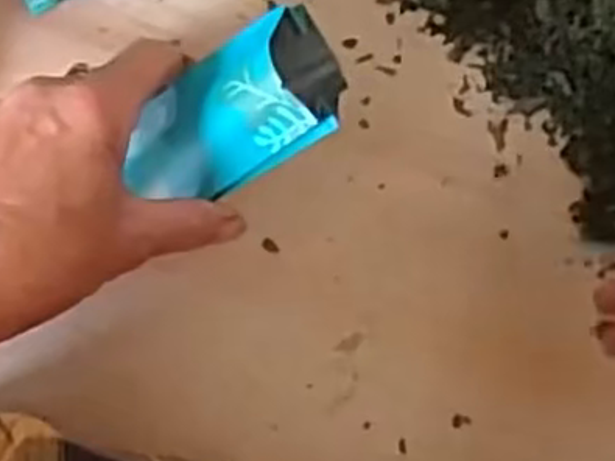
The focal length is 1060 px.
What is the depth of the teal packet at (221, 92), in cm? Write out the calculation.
Edge pixels: (124, 182), (334, 55)
Actual span ≈ 9.2 cm
Span in pixels = √((334 − 124)² + (182 − 55)²) = 245 px
Distance from the camera = focal length × actual span / span in pixels = 1060 × 9.2 / 245 = 39.8 cm
